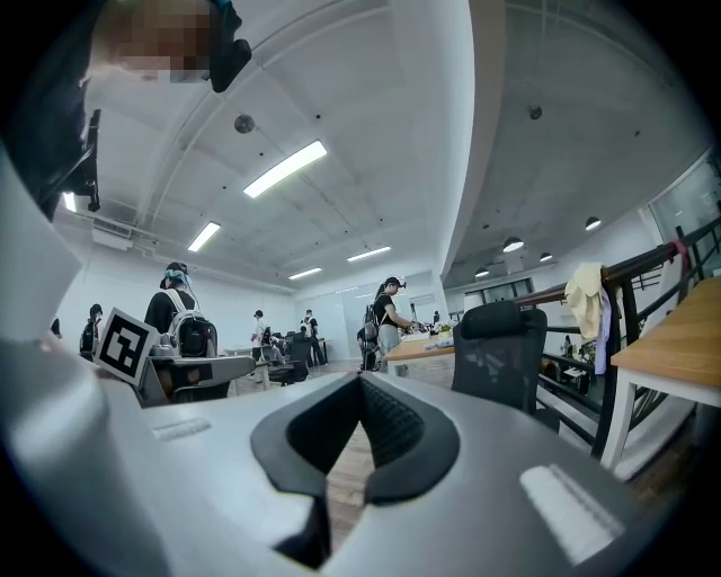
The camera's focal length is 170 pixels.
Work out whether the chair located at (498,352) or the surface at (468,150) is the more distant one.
surface at (468,150)
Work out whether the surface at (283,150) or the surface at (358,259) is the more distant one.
surface at (358,259)
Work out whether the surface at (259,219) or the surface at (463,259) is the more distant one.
surface at (463,259)
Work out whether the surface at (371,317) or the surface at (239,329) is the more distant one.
surface at (239,329)
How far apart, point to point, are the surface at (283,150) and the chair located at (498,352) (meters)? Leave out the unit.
3.43
